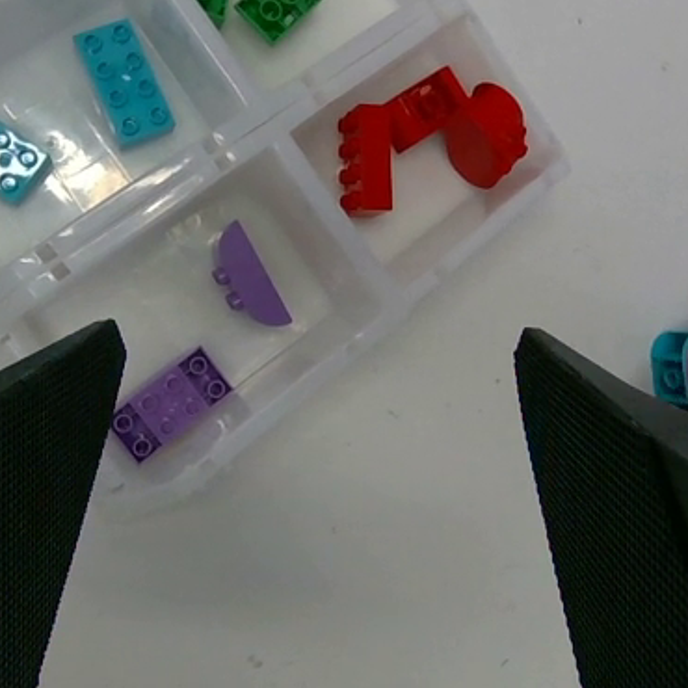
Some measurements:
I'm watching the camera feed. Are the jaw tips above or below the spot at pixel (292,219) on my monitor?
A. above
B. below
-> B. below
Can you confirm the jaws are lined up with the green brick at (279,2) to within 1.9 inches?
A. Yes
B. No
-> B. No
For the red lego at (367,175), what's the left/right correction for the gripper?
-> right: 0.6 inches
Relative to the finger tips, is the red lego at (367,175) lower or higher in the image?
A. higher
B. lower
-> A. higher
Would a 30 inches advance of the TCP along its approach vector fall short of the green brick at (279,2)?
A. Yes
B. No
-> B. No
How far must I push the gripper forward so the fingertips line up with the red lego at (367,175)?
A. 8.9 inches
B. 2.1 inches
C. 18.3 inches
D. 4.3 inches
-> A. 8.9 inches
